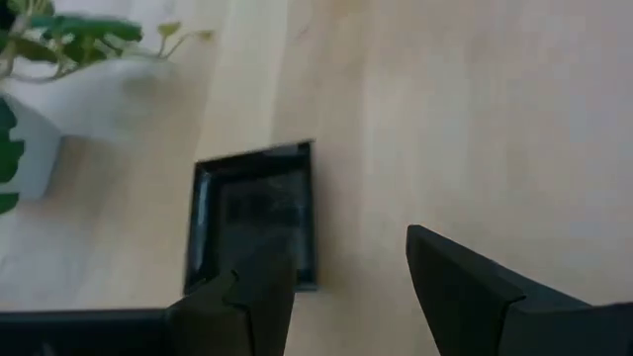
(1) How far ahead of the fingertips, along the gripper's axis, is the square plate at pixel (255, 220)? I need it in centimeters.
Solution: 4.0
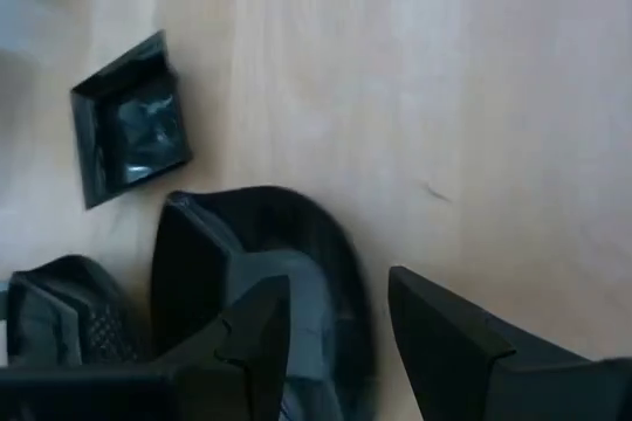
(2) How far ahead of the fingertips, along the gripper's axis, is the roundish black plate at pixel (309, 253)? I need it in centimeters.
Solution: 2.4
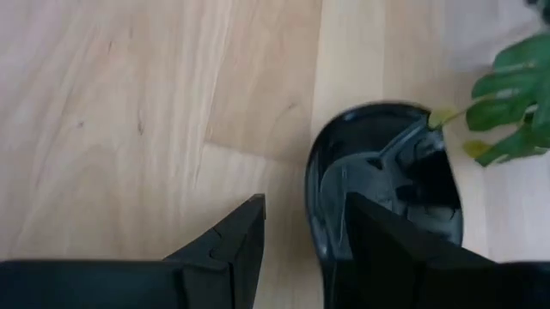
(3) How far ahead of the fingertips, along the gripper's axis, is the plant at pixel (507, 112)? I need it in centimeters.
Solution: 4.3
